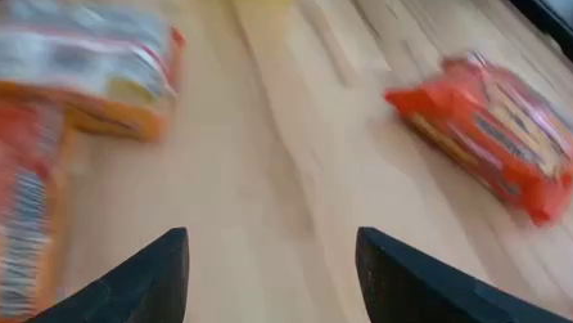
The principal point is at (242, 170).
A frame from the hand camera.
(1) Estimate the offset from the camera to the packet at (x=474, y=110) in meters, expressed along x right, y down, z forward.
Solution: (0.176, -0.045, 0.309)
